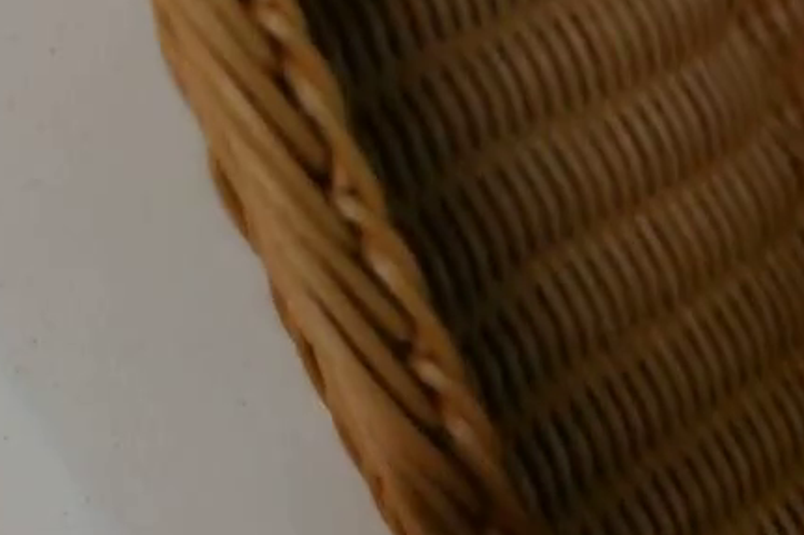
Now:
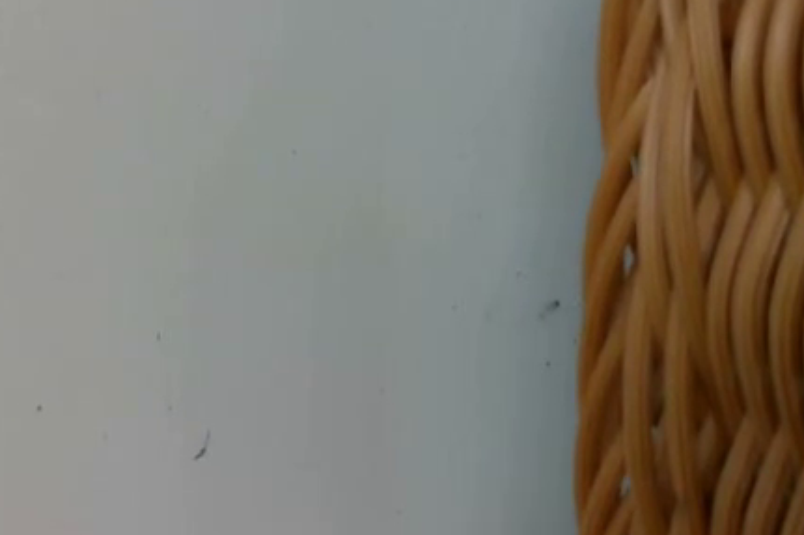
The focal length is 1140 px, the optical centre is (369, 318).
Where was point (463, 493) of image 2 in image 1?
out of view
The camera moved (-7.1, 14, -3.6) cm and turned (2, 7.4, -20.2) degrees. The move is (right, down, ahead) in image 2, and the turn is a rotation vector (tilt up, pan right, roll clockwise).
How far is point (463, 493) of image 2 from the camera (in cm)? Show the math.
Same point in image 1: out of view, so can't triangulate
Depth by eye: about 27.2 cm
